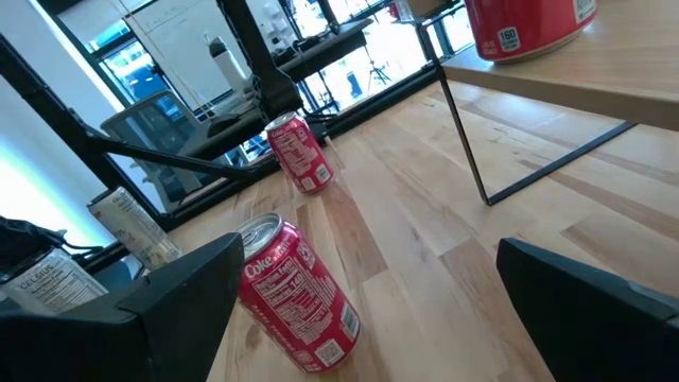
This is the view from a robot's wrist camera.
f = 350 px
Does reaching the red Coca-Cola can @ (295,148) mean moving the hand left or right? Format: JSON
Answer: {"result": "left"}
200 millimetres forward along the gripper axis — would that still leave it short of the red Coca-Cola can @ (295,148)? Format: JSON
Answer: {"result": true}
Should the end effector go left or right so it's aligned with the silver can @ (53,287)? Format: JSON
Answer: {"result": "left"}
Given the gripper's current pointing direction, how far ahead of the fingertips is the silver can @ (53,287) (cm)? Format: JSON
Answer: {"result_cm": 20.1}
